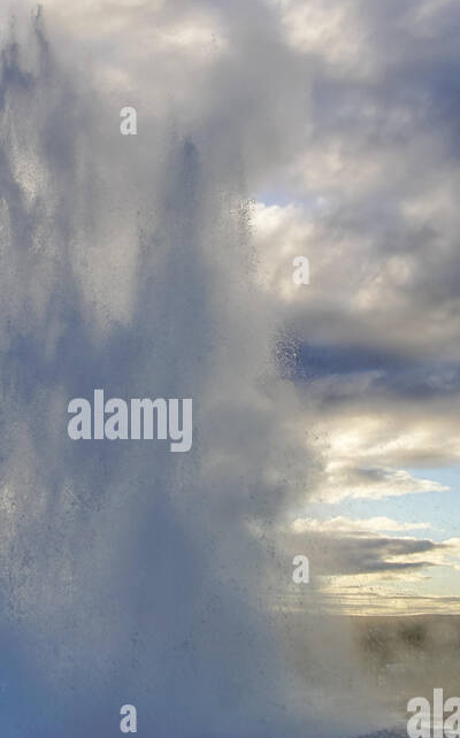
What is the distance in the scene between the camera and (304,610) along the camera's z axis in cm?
2110

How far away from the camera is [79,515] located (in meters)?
18.1

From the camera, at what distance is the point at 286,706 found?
19.2 m

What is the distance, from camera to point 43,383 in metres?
18.9

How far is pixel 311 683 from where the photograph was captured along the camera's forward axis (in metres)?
20.7

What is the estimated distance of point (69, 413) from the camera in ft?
61.3

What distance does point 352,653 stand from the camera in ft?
74.1

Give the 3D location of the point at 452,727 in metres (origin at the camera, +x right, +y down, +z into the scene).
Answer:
(6.12, 9.94, 24.63)

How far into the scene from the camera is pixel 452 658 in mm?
47502

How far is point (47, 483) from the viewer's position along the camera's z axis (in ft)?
59.6
